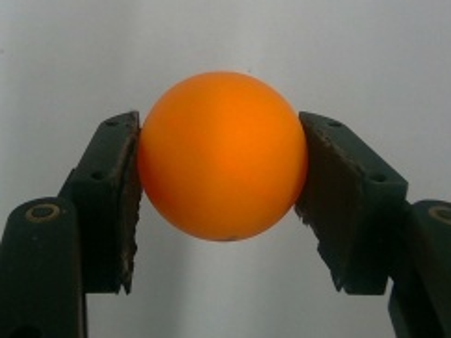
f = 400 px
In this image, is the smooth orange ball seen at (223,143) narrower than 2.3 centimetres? Nope
